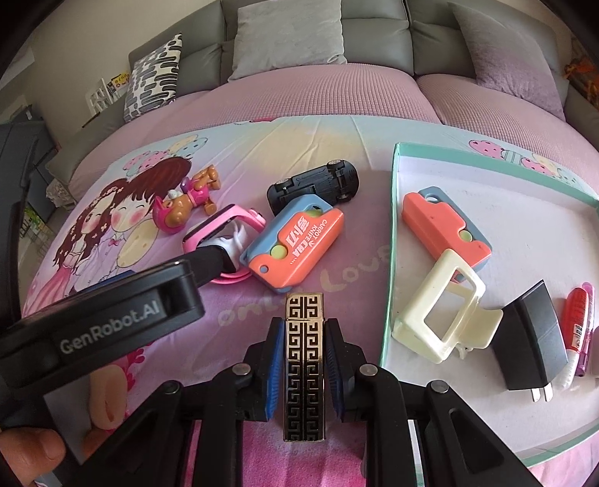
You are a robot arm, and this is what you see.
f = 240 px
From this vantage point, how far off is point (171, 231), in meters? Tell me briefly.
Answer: Point (171, 231) appears at a camera distance of 0.204m.
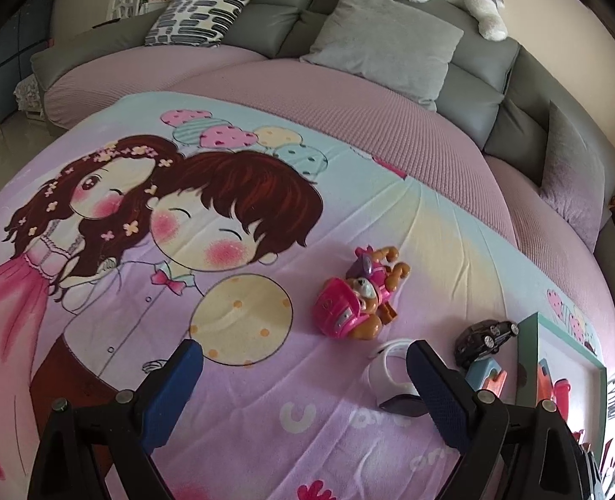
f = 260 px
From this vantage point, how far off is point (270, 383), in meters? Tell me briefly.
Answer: Point (270, 383) appears at a camera distance of 0.135m.
